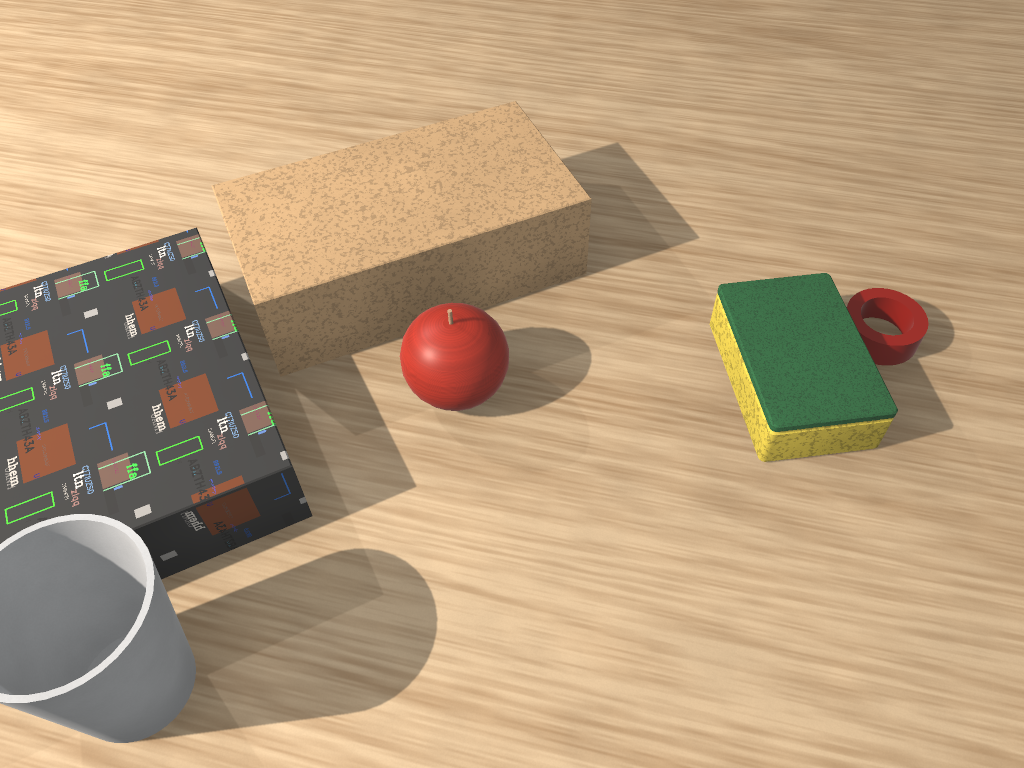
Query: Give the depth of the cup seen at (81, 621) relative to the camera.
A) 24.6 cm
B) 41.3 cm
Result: B
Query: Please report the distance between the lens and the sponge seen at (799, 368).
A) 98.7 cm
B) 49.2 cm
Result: B
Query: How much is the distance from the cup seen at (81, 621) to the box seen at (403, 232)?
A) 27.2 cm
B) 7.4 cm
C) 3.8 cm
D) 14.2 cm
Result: A
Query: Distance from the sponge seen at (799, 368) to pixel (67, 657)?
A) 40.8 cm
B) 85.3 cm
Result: A
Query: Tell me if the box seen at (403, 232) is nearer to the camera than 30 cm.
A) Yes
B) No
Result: B
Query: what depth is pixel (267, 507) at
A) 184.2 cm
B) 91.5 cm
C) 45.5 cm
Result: C
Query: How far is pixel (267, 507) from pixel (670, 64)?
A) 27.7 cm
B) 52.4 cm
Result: B
